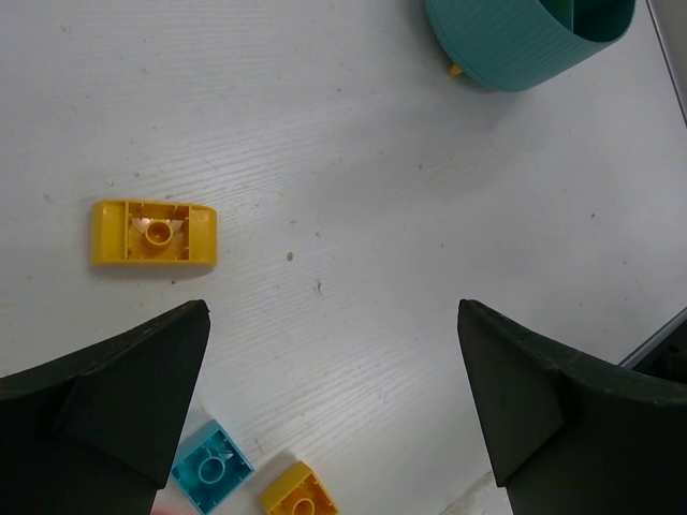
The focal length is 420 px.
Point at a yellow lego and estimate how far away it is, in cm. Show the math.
Pixel: (132, 231)
Endpoints: (153, 263), (154, 200)
Size in pixels = √((154 - 153)² + (263 - 200)²) = 63 px
Actual size ≈ 3.3 cm
Distance from the camera = focal length × actual size / size in pixels = 420 × 3.3 / 63 = 22.0 cm
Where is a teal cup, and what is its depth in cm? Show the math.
Pixel: (509, 45)
Endpoints: (441, 45), (609, 45)
Size in pixels = 609 - 441 = 168 px
Actual size ≈ 11.6 cm
Distance from the camera = focal length × actual size / size in pixels = 420 × 11.6 / 168 = 29.0 cm
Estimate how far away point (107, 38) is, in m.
0.234
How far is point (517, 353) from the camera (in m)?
0.098
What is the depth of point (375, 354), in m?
0.287
